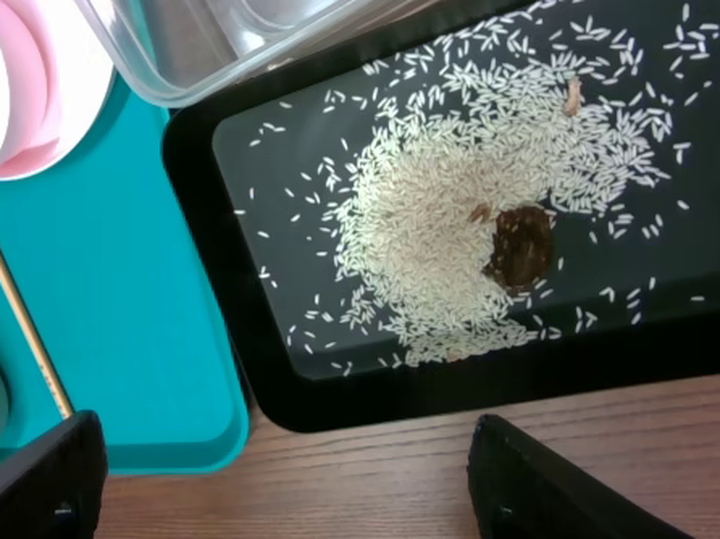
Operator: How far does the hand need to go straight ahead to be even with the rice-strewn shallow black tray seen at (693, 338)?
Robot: 14 cm.
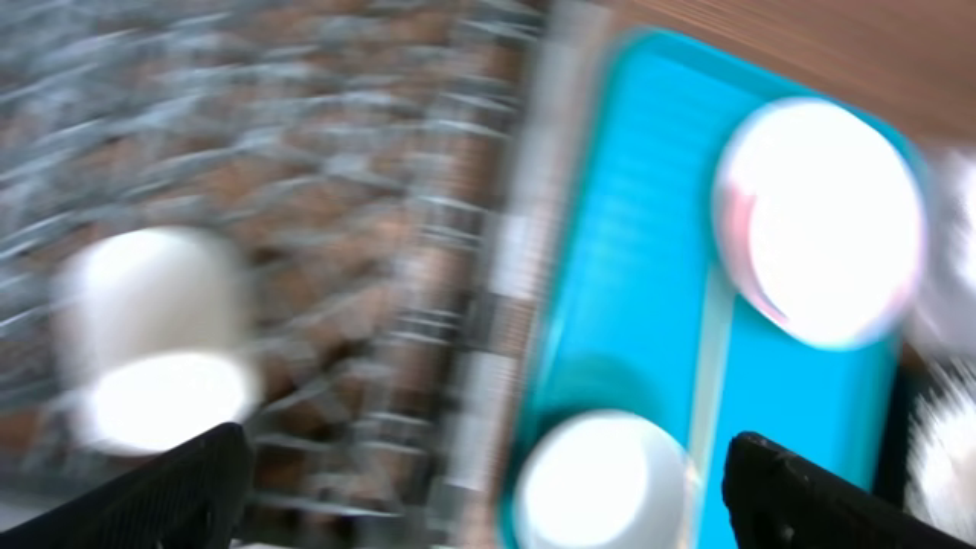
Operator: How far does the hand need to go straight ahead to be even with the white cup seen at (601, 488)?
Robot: 18 cm.
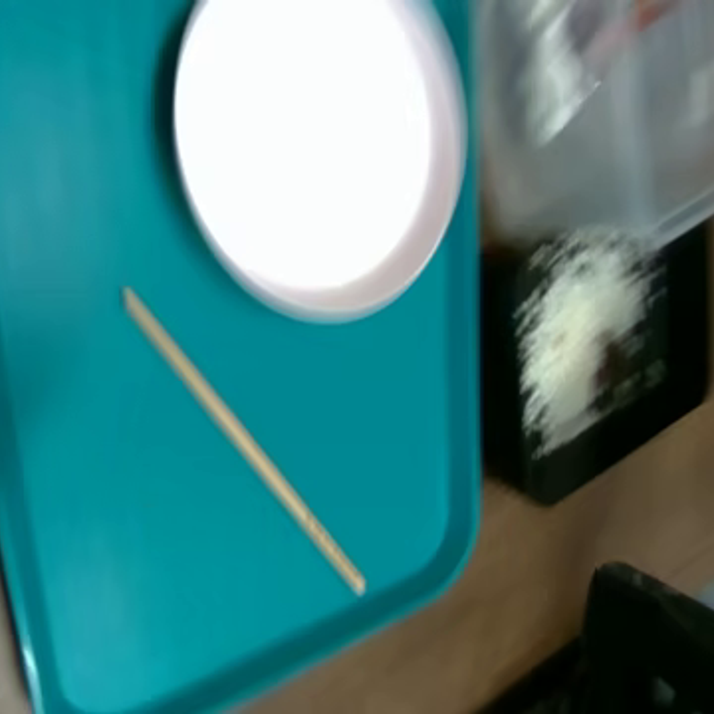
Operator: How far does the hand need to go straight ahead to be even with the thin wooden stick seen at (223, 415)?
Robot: 22 cm.
